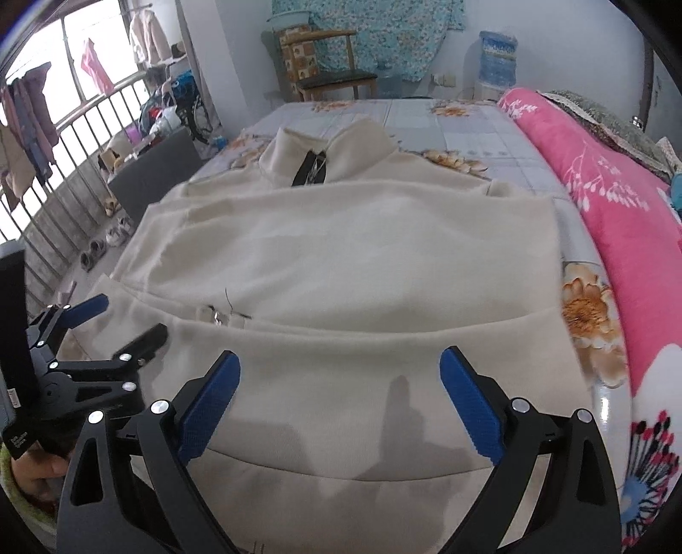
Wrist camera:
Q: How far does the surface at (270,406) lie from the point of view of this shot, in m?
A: Roughly 0.140 m
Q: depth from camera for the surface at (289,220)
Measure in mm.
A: Roughly 238 mm
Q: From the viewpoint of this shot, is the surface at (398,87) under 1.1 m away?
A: No
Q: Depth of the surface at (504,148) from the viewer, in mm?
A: Roughly 298 mm
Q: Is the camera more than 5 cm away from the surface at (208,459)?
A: Yes
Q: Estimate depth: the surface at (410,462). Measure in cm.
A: Roughly 11.1 cm
